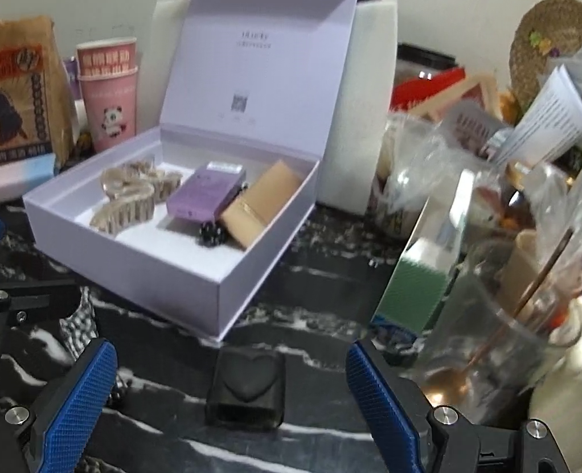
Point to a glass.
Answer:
(490,336)

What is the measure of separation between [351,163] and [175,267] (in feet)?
0.780

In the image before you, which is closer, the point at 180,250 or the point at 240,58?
the point at 180,250

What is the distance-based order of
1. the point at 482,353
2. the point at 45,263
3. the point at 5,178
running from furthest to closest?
the point at 5,178
the point at 45,263
the point at 482,353

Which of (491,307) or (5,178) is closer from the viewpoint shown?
(491,307)

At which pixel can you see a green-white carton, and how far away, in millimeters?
(427, 274), 232 millimeters

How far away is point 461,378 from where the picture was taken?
6.89 inches

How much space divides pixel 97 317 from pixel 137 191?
0.139m

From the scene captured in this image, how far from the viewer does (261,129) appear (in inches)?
15.55

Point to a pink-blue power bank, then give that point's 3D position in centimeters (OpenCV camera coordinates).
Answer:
[14,180], at (-34.2, -7.5, 33.6)

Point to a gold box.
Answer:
(262, 205)

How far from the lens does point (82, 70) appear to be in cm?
36.8

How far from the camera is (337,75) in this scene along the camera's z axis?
0.360 m

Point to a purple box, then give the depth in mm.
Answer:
[202,197], 326 mm

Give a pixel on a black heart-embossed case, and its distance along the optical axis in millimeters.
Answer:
(246, 390), 178 millimeters

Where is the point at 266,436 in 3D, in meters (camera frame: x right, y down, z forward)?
(-0.011, 0.122, 0.189)

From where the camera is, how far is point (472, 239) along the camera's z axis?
1.176 feet

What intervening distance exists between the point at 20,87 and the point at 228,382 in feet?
1.501

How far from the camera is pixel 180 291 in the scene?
0.747 feet

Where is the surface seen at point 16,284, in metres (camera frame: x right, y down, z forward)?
(-0.111, 0.019, 0.111)

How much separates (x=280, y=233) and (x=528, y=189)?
0.236 metres

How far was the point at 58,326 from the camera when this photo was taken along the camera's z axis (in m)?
0.223

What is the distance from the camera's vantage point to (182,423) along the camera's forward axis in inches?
7.32
